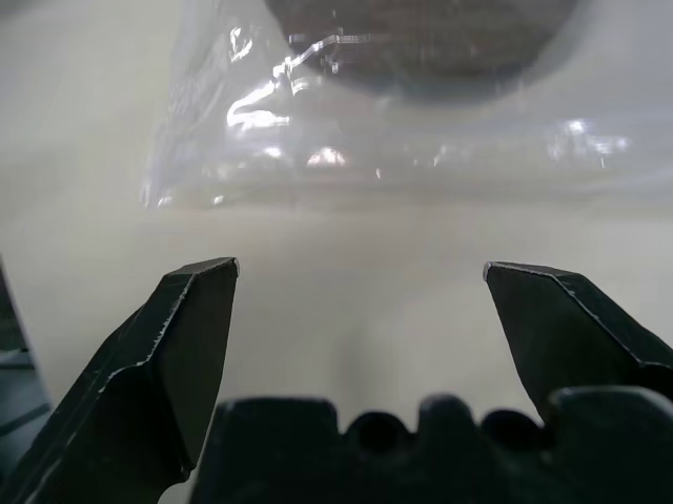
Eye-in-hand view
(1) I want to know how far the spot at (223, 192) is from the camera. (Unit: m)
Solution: 0.192 metres
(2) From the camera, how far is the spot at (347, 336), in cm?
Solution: 14.9 centimetres
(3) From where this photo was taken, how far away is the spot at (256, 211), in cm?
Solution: 18.8 centimetres
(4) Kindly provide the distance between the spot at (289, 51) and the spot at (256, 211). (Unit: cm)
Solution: 9.4 centimetres
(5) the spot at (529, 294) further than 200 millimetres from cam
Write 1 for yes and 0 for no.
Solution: 0
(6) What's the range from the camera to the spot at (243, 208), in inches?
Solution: 7.4 inches
